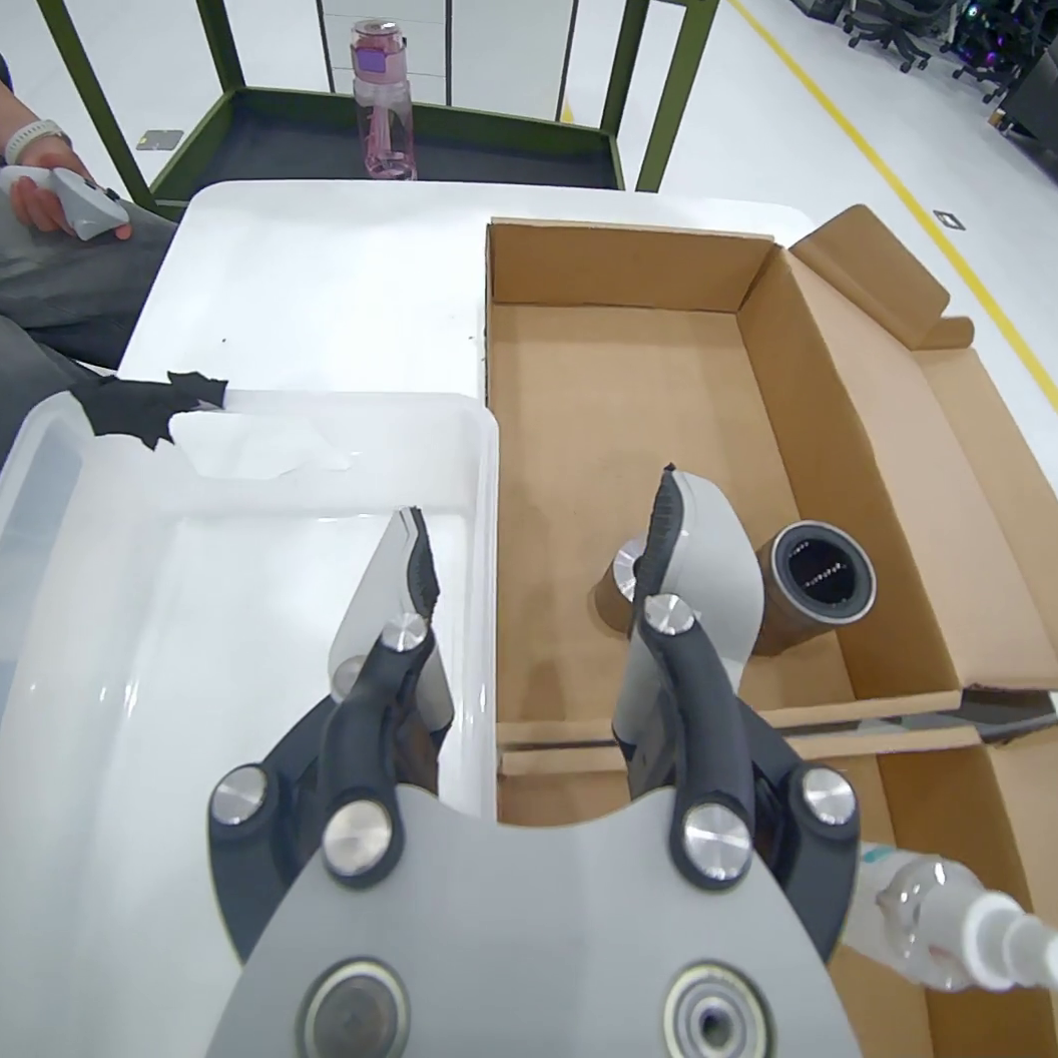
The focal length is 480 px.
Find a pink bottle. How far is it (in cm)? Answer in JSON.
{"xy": [383, 101], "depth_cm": 60.4}
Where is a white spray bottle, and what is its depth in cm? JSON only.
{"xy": [936, 926], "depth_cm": 13.2}
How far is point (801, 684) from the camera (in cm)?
26.7
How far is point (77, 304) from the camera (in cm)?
43.6
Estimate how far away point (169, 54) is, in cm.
170.2
